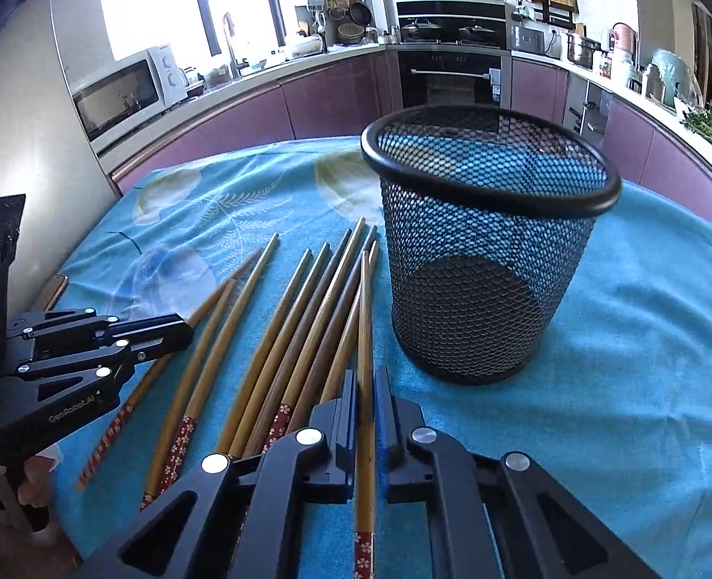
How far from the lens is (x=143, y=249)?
25.8cm

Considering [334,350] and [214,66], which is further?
[214,66]

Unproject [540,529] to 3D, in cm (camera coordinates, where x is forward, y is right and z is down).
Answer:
(3.8, 3.8, 4.9)

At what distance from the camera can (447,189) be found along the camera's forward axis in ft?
0.21

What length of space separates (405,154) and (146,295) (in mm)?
222

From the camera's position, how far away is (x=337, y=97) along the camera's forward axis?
4.346 feet

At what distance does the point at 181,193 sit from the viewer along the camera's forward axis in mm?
326

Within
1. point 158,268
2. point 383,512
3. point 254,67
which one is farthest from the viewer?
point 254,67

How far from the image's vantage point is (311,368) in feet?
0.46

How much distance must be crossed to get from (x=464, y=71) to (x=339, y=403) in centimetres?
234.2

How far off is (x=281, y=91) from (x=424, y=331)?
1148 mm

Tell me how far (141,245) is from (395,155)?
29.3 centimetres

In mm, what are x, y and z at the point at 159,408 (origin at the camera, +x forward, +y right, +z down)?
(137, -114, 67)

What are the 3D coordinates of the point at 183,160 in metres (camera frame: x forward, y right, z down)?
(0.641, -0.449, -0.340)

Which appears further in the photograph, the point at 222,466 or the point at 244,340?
the point at 244,340

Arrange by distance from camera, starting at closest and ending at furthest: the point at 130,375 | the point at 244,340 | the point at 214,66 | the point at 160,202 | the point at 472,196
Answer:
1. the point at 472,196
2. the point at 130,375
3. the point at 244,340
4. the point at 160,202
5. the point at 214,66

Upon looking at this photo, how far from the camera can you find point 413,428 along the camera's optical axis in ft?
0.27

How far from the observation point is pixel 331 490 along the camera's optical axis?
0.06m

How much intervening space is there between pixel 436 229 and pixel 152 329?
0.16 metres

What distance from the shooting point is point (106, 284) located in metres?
0.23

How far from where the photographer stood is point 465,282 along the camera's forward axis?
87mm

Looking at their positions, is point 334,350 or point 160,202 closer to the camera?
point 334,350

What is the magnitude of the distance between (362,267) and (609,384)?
15.5 centimetres
